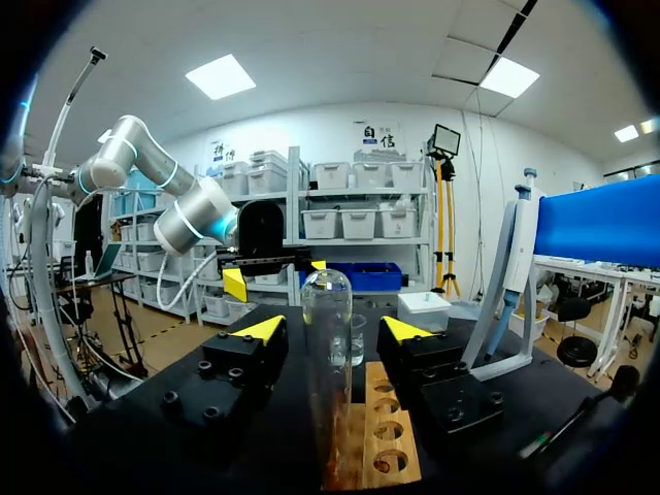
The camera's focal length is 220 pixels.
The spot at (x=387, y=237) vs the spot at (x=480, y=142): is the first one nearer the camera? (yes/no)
yes
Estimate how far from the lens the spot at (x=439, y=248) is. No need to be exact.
1.6 meters
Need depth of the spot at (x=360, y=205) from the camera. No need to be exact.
2.2 meters
